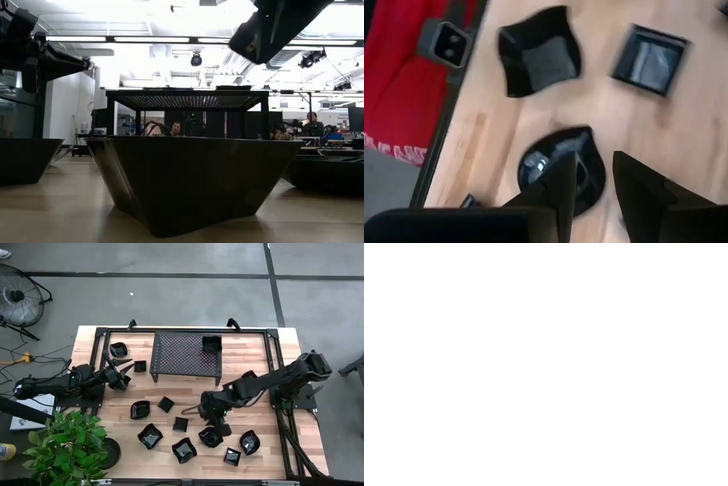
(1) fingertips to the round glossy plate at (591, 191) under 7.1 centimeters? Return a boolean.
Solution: false
